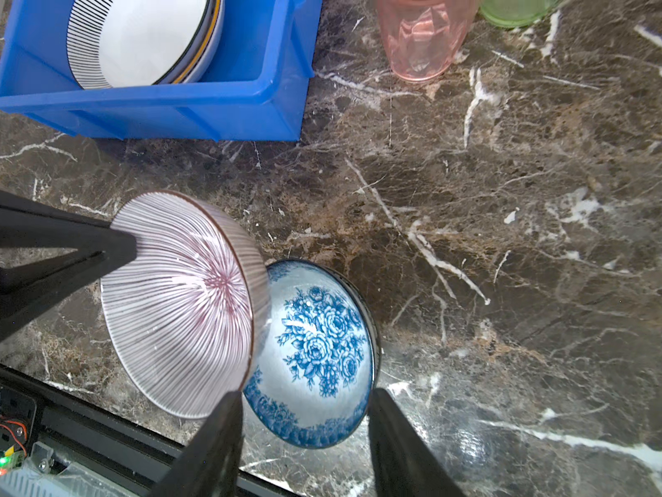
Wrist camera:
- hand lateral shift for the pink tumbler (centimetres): right 8.6
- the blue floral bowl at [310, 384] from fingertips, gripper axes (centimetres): right 0.5, down 10.9, forward 9.5
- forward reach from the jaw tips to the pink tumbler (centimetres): 18.1
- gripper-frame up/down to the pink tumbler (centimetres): up 12.9
